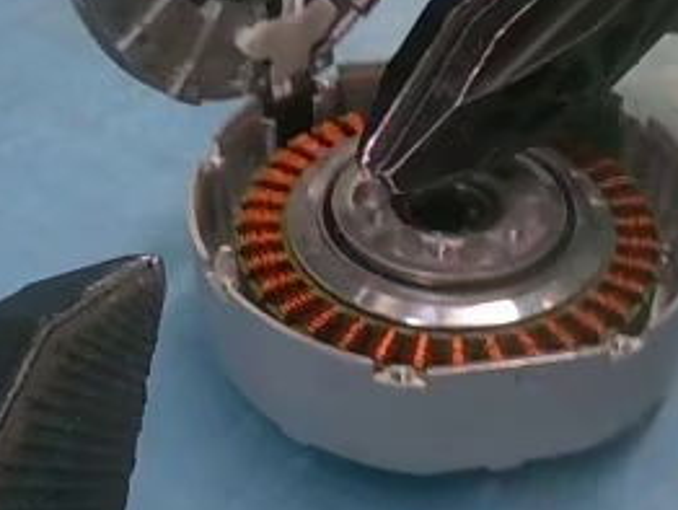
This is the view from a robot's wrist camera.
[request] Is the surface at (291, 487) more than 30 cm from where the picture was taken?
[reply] No.
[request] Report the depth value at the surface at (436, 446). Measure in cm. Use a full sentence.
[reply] Seen from the camera, the surface at (436, 446) lies at a depth of 16.2 cm.
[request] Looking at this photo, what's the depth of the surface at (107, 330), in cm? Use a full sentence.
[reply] The surface at (107, 330) has a depth from the camera of 9.0 cm.
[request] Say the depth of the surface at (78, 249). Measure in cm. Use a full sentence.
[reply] The estimated depth of the surface at (78, 249) from the camera is 22.4 cm.
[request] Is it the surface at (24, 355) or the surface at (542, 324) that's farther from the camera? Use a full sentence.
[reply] As for the surface at (24, 355) and the surface at (542, 324), the farther away is the surface at (542, 324).
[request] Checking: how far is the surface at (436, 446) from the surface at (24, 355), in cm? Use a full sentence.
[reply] A straight line from the surface at (436, 446) to the surface at (24, 355) would be 9.6 cm long.
